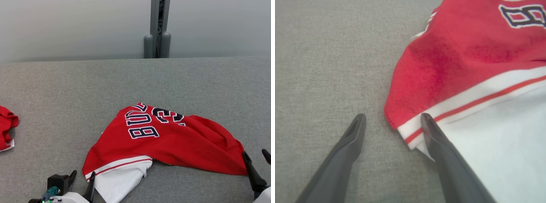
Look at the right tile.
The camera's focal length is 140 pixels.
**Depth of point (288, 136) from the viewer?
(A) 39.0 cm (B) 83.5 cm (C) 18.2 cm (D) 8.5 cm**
(D)

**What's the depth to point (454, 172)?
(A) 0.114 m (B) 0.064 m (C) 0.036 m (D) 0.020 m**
(B)

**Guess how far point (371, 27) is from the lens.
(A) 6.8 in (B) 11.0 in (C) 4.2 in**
(A)

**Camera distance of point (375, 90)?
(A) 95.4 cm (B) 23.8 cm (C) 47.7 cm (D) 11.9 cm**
(D)

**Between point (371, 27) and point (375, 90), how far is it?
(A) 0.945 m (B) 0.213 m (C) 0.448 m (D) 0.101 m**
(D)

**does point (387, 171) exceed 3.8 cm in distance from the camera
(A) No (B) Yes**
(B)

